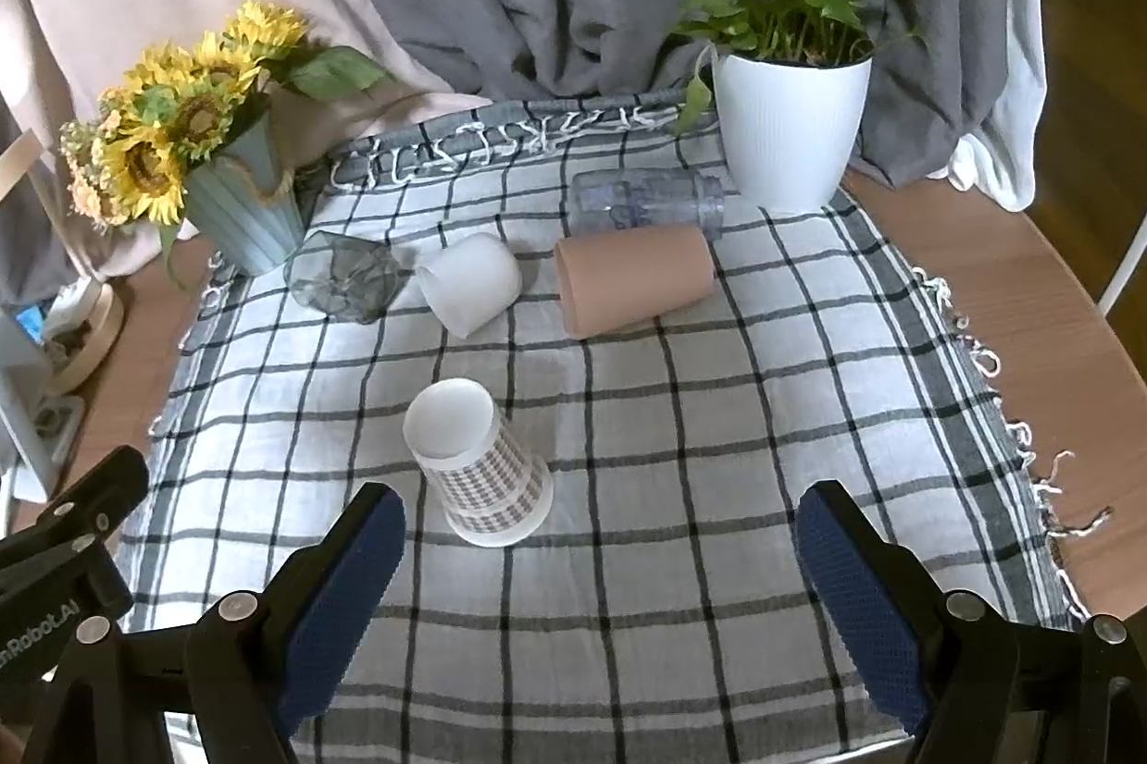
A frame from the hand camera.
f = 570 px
Question: Is this statement true or false: the plain white cup at [470, 280] is not to the left of the green plant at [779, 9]?
Answer: false

Question: A cursor meant for the green plant was placed on the patterned paper cup at [496, 489] by mistake. Which direction, as seen in this photo, corrects it: left or right?
Answer: right

